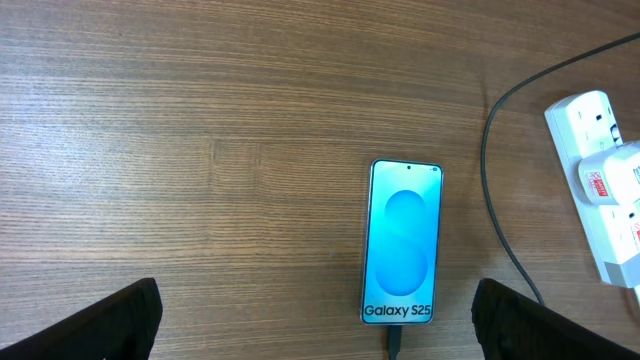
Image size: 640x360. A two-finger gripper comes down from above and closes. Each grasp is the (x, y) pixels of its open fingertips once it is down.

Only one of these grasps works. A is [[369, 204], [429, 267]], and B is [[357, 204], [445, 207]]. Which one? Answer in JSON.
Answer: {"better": "B", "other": "too_narrow"}

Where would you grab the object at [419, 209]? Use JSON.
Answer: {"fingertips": [[353, 241], [443, 245]]}

